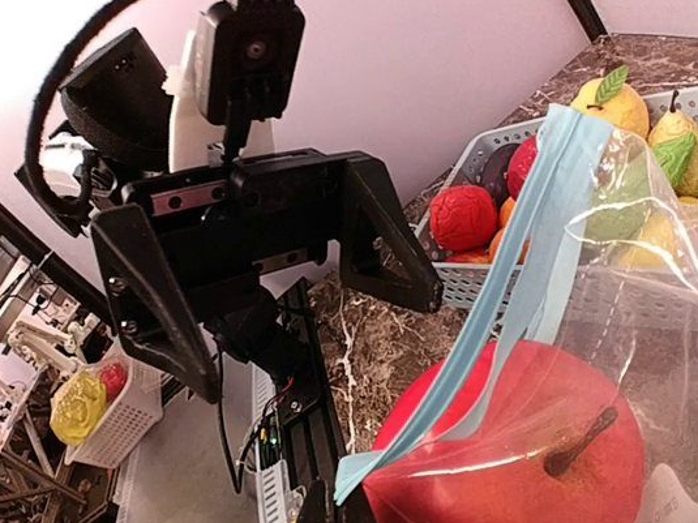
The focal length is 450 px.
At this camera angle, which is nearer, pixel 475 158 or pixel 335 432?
pixel 335 432

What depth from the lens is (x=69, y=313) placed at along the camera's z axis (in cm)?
111.7

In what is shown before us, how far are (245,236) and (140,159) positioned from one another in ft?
0.281

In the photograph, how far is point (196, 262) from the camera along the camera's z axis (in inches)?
7.74

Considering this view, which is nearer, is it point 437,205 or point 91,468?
point 437,205

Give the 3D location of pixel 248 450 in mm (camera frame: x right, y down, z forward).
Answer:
(-129, 245, 535)

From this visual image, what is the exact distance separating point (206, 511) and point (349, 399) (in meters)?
0.249

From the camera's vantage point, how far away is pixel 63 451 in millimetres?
3013

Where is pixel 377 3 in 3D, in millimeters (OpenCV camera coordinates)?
(47, -402, 618)

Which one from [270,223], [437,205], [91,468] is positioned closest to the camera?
[270,223]

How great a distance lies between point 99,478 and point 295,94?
334.8 centimetres

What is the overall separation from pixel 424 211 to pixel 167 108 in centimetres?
48.6

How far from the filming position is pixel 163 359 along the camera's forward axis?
0.149 m

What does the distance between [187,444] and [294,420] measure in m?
0.264

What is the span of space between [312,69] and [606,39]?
0.507 m

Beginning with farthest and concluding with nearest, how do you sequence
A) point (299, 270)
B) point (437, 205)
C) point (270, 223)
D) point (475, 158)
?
1. point (299, 270)
2. point (475, 158)
3. point (437, 205)
4. point (270, 223)

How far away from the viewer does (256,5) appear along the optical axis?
132mm

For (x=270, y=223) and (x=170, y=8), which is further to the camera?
(x=170, y=8)

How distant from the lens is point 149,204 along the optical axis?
178 millimetres

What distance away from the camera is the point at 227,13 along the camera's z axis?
0.425 ft

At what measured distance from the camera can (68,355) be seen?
45.28 inches

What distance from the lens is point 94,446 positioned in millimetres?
709

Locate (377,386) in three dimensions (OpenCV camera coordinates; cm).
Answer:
(3.1, 13.4, 46.6)
